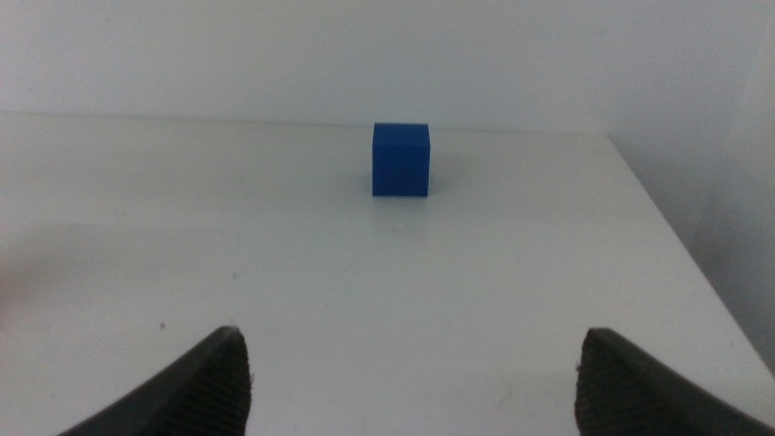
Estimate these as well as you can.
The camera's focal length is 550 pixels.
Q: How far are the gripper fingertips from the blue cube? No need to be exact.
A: 37 cm
